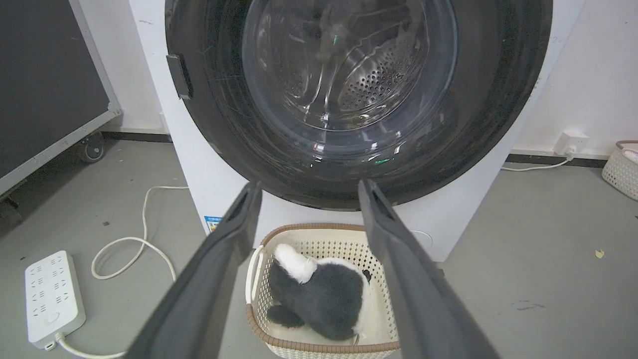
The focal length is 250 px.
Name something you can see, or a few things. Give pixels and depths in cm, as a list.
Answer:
- black wheeled case (49,75): 74.3 cm
- door (478,99): 32.7 cm

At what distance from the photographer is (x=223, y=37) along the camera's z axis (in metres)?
0.34

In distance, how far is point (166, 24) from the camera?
30.3cm

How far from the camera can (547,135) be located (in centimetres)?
95.3

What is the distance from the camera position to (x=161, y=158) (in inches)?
40.55

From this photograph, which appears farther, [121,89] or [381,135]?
[121,89]

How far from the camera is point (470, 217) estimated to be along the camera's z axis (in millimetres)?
509

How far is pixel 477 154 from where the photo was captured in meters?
0.36

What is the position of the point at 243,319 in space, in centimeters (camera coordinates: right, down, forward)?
(-15.7, 31.6, 52.5)

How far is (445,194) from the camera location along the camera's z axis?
18.74 inches

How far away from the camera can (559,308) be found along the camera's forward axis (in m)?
0.55

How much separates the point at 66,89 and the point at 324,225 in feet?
3.32

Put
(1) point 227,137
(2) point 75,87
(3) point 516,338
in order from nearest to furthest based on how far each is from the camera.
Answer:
(1) point 227,137 < (3) point 516,338 < (2) point 75,87

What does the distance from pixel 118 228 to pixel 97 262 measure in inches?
4.78

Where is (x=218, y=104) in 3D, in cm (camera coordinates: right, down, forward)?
(-15.2, -10.8, 37.8)

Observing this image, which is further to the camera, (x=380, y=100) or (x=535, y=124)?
(x=535, y=124)

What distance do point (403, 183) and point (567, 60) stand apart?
0.90 metres

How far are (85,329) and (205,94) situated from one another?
578 mm
